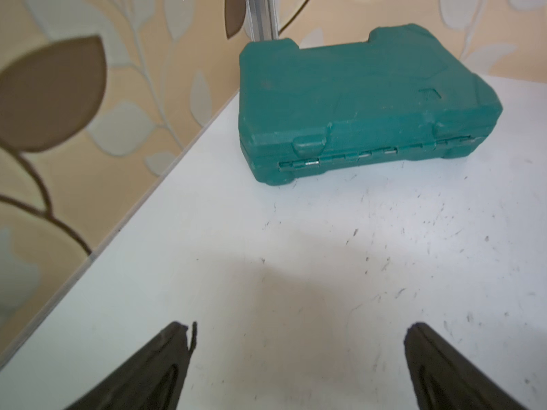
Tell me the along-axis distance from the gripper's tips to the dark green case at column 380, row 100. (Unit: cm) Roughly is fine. approx. 17 centimeters
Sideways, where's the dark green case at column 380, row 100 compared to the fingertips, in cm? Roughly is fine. right by 8 centimeters
